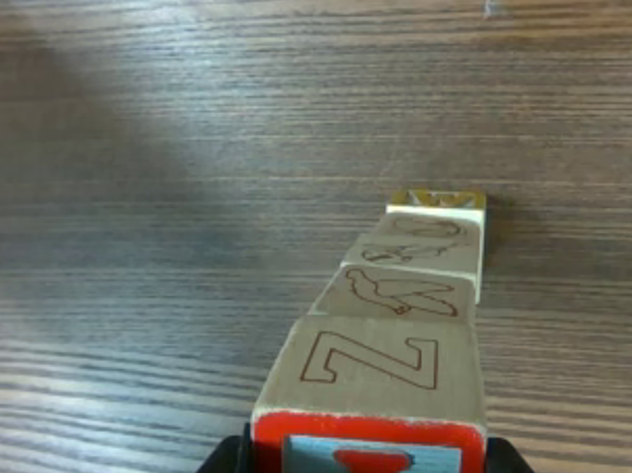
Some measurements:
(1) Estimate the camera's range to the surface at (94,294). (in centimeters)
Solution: 27.6
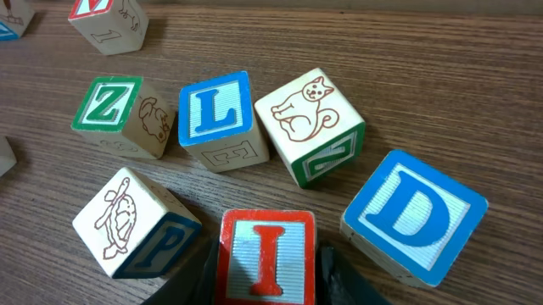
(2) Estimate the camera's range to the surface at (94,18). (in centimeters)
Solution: 16.2
